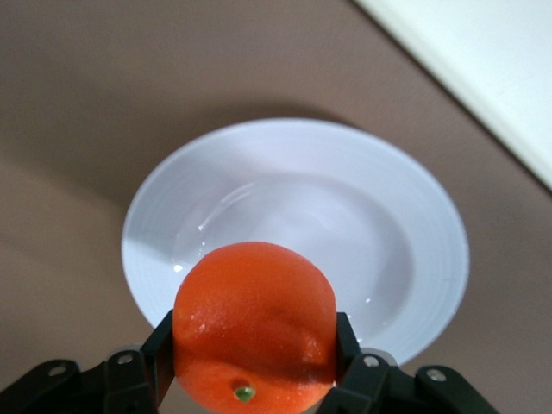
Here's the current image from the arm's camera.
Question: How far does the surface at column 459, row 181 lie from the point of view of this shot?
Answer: 0.200 m

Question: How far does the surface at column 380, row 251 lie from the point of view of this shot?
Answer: 0.214 m

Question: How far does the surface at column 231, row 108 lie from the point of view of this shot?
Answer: 0.191 m

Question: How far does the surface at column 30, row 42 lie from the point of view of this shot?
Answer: 0.181 m

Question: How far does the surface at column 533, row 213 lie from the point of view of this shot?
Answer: 0.205 m

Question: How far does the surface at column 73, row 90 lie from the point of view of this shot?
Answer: 0.192 m

